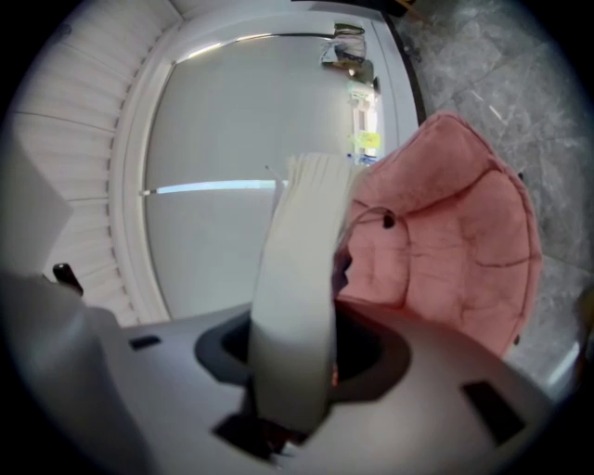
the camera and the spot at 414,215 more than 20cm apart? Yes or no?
Yes
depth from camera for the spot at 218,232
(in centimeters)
About 98cm
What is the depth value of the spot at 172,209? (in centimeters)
About 97cm
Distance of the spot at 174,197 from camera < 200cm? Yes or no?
Yes
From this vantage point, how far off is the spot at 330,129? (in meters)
About 0.79m
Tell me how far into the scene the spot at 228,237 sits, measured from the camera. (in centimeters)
About 98cm
